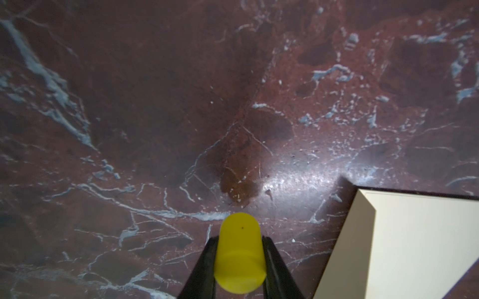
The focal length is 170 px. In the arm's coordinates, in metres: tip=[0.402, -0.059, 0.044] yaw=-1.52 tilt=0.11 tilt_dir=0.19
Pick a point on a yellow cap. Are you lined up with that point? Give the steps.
Yellow cap: at (239, 253)
Where the gripper would land: (239, 243)
Error right in the picture ~ 0.001 m
Error up in the picture ~ 0.012 m (as if seen from straight overhead; perspective puts the point's pixel below the landing spot)
Picture right, in the arm's axes = (cos(yaw), sin(yaw)) = (cos(-1.52), sin(-1.52)) = (0.051, -0.999)
Picture up, in the arm's axes = (-sin(yaw), cos(yaw)) = (0.999, 0.051)
Move = error right * picture right + error up * picture up = 0.001 * (0.051, -0.999) + 0.012 * (0.999, 0.051) = (0.012, 0.000) m
Goal = tip + move = (0.402, -0.059) + (0.012, 0.000) = (0.414, -0.059) m
Length of the move = sqrt(0.012**2 + 0.000**2) = 0.012 m
Lined up (within 0.02 m)? 0.012 < 0.02, so yes
